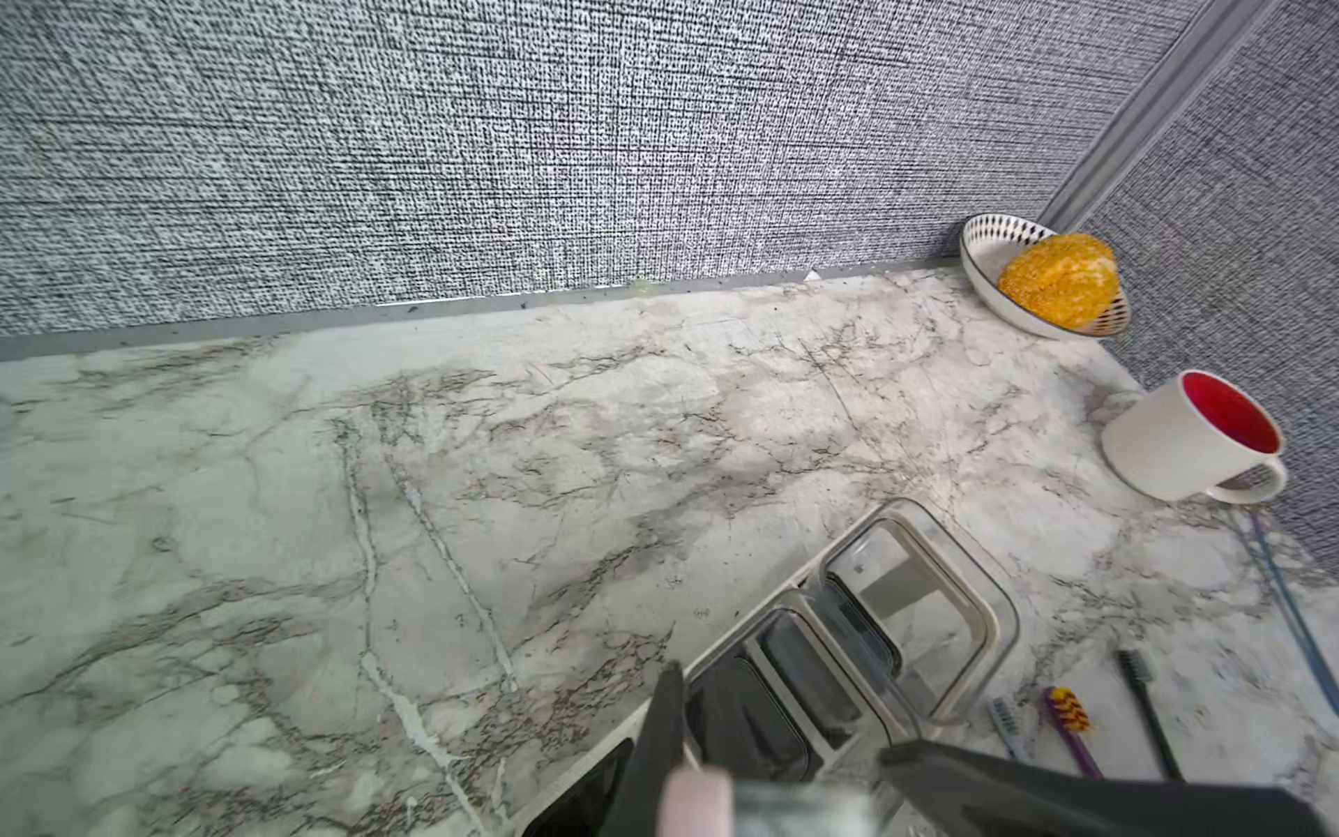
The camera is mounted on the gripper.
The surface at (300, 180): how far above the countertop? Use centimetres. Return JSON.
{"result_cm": 7.2}
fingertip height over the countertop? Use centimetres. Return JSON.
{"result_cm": 18.6}
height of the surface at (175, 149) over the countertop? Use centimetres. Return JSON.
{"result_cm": 9.0}
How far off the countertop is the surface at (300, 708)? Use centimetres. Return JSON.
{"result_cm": 0.0}
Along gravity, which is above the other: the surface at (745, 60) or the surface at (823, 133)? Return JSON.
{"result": "surface at (745, 60)"}
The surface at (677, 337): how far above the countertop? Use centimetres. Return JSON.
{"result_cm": 0.0}
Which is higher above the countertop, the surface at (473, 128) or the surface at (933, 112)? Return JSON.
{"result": "surface at (933, 112)"}
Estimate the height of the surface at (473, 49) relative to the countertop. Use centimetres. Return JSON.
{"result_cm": 15.0}
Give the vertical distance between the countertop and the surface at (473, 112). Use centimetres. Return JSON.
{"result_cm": 11.6}
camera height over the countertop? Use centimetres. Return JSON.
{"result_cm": 29.1}
